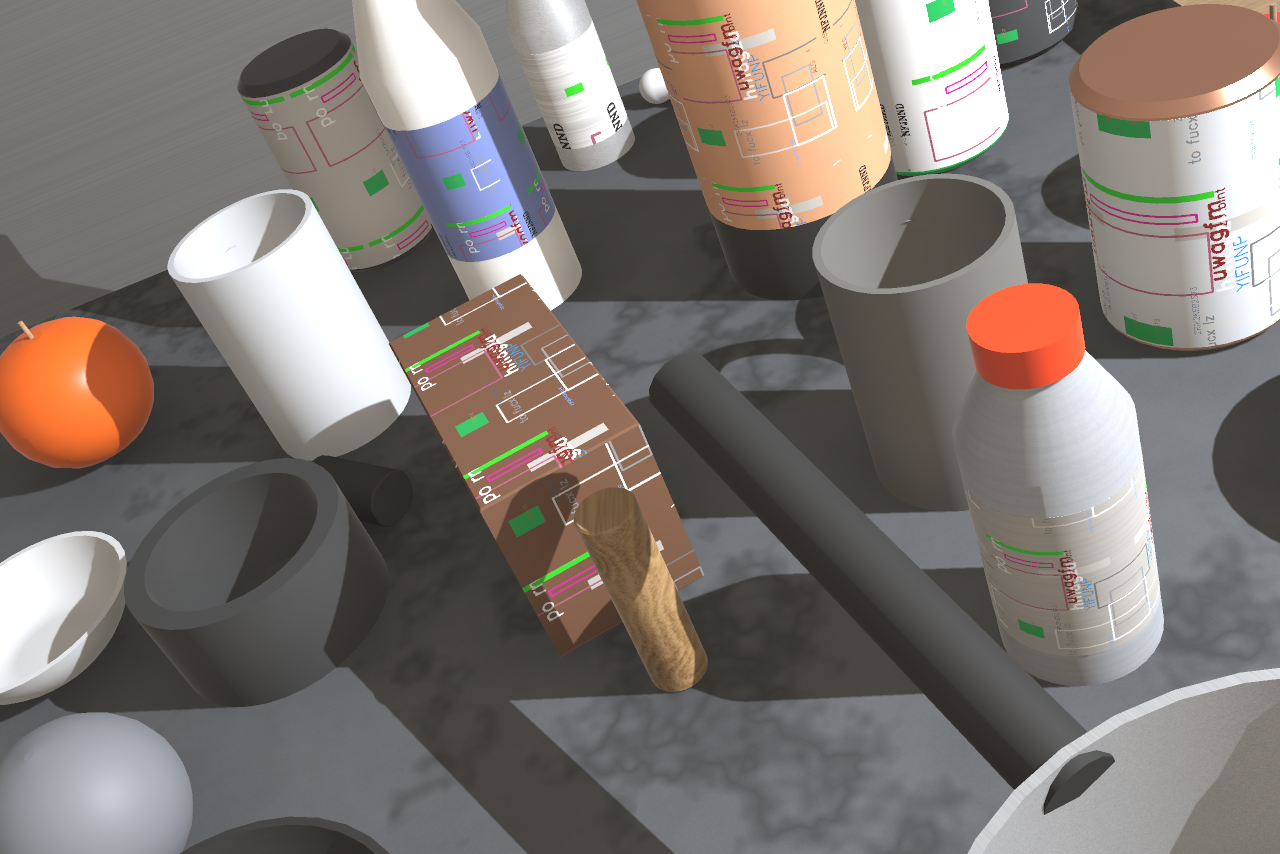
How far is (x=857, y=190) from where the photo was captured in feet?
2.012

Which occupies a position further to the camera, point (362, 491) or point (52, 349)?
point (52, 349)

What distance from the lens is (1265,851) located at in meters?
0.352

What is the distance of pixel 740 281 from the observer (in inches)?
26.03

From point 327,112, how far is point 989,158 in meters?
0.341

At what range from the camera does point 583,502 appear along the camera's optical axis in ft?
1.492

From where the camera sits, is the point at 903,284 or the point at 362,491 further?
the point at 362,491

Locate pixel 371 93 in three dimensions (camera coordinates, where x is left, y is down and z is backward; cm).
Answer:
(12.3, -15.3, -63.8)

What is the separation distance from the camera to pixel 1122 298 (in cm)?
53.5

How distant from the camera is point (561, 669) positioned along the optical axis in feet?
1.696

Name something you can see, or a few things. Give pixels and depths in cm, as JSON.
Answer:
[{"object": "mug", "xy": [915, 324], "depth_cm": 45.8}, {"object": "charger", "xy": [371, 489], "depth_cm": 60.2}]

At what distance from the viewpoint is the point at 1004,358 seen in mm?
373

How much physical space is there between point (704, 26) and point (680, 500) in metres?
0.191

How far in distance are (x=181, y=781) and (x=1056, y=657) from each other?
0.300m

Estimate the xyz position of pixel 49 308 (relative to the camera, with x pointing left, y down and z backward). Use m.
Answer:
(0.463, -0.093, -1.094)

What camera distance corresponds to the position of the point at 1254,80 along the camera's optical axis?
46.5cm

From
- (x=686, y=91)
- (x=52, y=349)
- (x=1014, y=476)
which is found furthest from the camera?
(x=52, y=349)

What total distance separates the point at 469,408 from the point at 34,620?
26.2 centimetres
